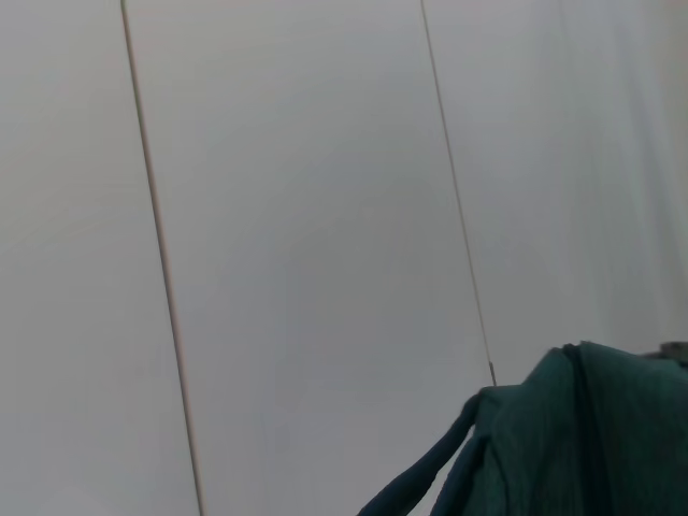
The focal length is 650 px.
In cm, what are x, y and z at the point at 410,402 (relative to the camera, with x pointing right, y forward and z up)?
(6.8, 61.2, -13.2)

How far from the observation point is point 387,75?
0.655 m

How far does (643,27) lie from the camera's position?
3.886 ft

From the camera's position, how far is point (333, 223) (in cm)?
57.4

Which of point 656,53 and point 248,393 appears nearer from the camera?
point 248,393

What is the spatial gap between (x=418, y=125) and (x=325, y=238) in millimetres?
191

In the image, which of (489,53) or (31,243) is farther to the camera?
(489,53)

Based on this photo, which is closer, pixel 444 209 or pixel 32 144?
pixel 32 144

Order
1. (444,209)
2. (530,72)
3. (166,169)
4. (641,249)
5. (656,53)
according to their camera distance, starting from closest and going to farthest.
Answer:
(166,169) < (444,209) < (530,72) < (641,249) < (656,53)

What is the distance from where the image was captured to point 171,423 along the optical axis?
444 millimetres

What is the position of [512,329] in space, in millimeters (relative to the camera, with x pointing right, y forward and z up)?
(199, 747, -78)

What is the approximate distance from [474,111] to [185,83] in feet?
1.248

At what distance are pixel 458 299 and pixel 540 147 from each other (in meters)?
0.282

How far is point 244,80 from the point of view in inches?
20.83

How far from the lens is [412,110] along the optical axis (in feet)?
2.213

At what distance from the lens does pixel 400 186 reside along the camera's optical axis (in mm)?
644

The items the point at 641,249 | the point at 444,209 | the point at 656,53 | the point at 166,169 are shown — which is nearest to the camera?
the point at 166,169

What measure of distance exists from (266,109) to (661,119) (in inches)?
35.82

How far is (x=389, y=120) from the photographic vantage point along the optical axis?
0.647m

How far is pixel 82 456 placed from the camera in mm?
402

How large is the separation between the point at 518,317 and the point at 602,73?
48.5 centimetres

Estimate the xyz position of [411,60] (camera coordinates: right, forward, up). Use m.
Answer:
(0.077, 0.686, 0.209)

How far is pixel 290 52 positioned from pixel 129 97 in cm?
16.7
